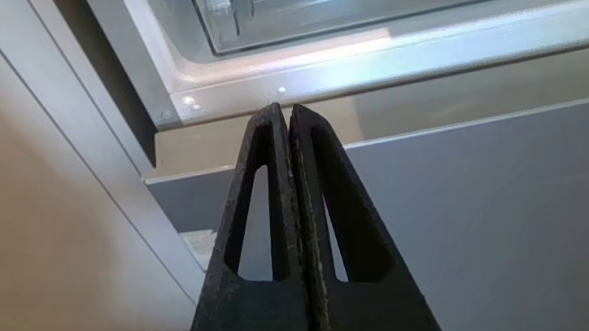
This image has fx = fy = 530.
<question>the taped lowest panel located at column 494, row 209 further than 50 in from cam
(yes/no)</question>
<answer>No.</answer>
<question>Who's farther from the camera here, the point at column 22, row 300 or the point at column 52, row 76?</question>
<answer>point at column 22, row 300</answer>
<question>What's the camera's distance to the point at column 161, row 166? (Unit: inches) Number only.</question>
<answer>18.7</answer>
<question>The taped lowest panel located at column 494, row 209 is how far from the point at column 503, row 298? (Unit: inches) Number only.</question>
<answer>10.9</answer>
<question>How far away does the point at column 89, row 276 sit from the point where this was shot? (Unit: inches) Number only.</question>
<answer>31.3</answer>
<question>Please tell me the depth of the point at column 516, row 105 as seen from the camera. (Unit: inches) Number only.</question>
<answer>18.0</answer>
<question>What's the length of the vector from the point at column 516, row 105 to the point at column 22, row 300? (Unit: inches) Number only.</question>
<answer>31.5</answer>
